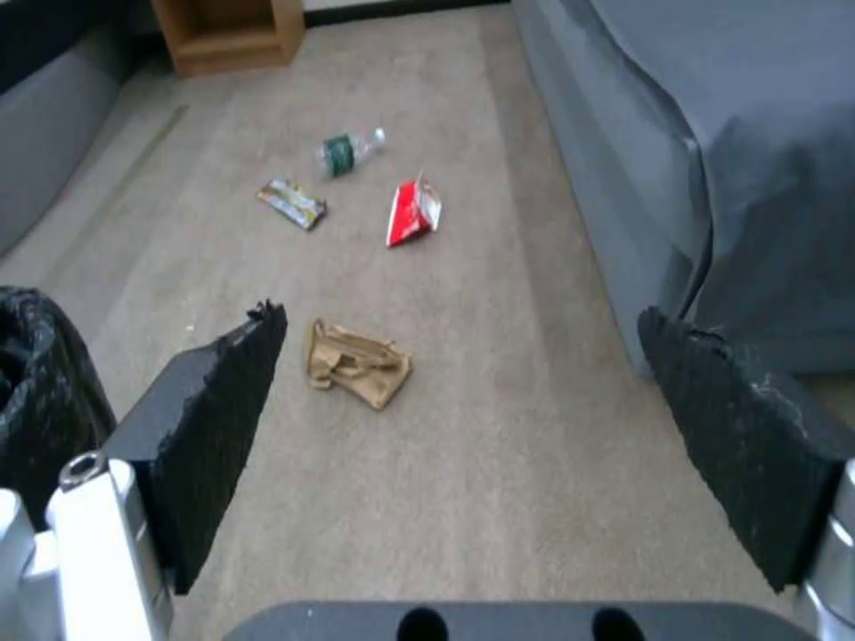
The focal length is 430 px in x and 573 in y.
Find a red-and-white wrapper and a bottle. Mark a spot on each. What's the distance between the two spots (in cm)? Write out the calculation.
Red-and-white wrapper: at (417, 206), depth ≈ 86.2 cm
Bottle: at (343, 152), depth ≈ 99.3 cm
Offset in the image plane ≈ 20.9 cm
Depth offset = 99.3 - 86.2 = 13.1 cm
Total distance = √(offset in the image plane² + depth offset²) = √(20.9² + 13.1²) = 24.7 cm
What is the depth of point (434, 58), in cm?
141.5
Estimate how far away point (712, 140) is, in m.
0.387
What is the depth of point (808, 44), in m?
0.441
